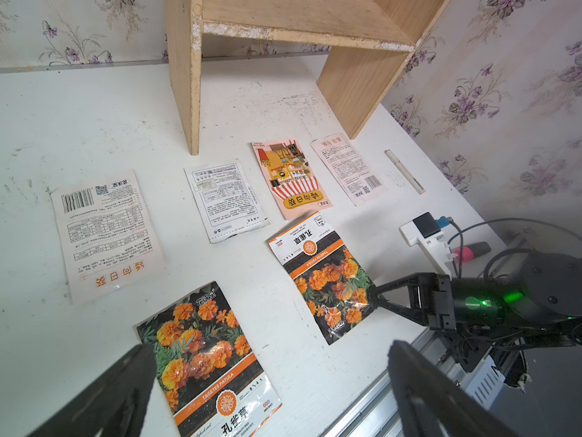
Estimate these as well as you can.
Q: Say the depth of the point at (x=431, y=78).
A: The point at (x=431, y=78) sits about 0.718 meters away.
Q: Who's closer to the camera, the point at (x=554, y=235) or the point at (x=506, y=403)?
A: The point at (x=506, y=403) is closer.
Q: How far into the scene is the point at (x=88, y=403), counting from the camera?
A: 0.060 meters from the camera.
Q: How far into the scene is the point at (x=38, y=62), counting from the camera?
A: Approximately 0.432 meters.
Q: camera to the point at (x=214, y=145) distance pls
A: 0.471 meters, roughly.
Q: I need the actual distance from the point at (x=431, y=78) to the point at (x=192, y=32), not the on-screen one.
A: It comes to 0.694 meters.
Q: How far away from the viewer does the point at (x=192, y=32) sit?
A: Around 0.273 meters.
